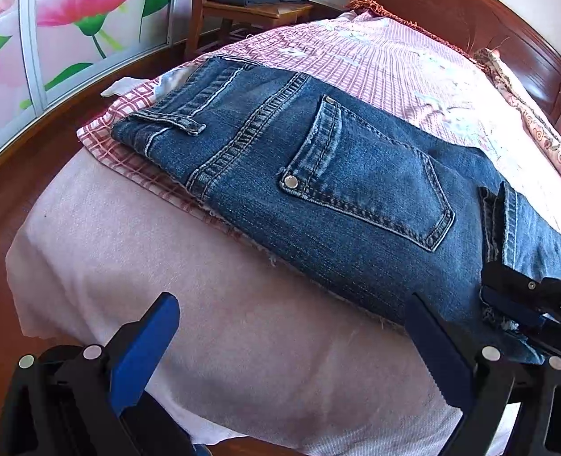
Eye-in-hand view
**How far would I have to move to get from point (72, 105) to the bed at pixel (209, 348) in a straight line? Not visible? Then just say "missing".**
About 116.8 cm.

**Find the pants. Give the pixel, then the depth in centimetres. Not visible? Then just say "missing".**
(335, 197), 16.0 cm

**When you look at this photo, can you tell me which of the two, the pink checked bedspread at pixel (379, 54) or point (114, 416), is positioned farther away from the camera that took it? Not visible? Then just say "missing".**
The more distant is the pink checked bedspread at pixel (379, 54).

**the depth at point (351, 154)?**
17.5 cm or so.

